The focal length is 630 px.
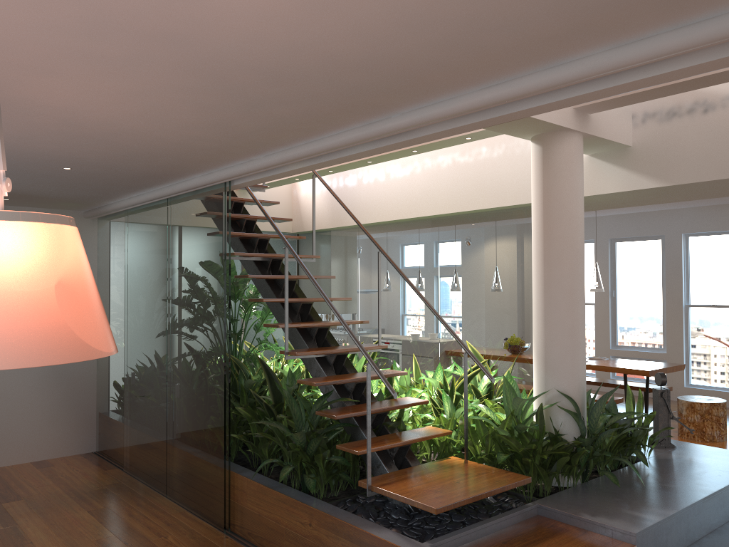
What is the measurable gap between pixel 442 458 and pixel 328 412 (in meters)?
0.98

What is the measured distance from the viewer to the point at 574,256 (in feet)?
13.1

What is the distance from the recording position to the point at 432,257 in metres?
6.11

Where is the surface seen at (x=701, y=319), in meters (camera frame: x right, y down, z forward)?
(4.62, 0.63, 8.65)

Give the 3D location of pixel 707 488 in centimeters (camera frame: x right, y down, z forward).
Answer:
(207, 130, 381)

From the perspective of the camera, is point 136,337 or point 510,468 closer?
point 510,468

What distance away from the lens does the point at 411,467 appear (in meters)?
3.71

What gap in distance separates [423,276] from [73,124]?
152 inches

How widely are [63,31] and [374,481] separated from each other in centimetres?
260

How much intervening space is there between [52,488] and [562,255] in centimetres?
428

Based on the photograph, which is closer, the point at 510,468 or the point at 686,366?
the point at 510,468

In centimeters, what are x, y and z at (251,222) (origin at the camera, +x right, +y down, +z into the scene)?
(-93, -42, 521)

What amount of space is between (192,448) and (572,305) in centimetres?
277

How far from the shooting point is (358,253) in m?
6.97

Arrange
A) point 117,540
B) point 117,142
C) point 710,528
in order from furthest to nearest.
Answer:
point 117,540 > point 710,528 > point 117,142

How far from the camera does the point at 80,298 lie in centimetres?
102

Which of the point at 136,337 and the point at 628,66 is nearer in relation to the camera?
the point at 628,66

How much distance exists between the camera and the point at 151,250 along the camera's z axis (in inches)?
200

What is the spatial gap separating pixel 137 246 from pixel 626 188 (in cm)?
387

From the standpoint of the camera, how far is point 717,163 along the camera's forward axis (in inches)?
158

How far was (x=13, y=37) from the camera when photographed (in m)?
1.91

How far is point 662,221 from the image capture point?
29.5ft

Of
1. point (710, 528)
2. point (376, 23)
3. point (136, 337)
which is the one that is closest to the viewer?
point (376, 23)
